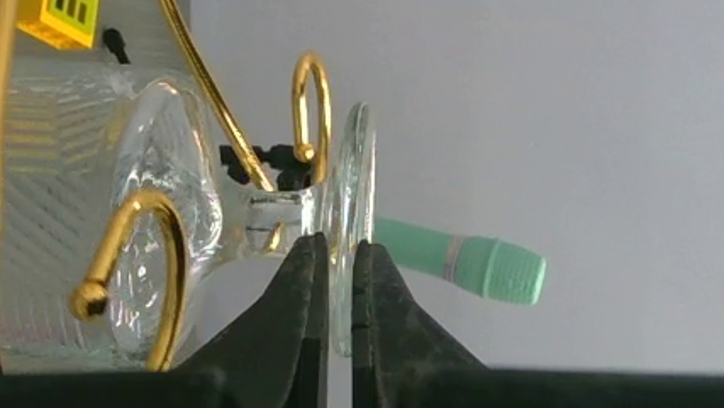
### How far does the camera sit from the point at (504, 198), in cm? Leave out the unit.
80.1

### What's the distance to the point at (511, 114) from the camera position, in cm? Leave out the unit.
78.5

### I'd like the distance from the camera to the point at (472, 185). [cm] Leave out the unit.
80.6

### what depth is the point at (292, 39) at
[cm] Leave out the unit.
82.9

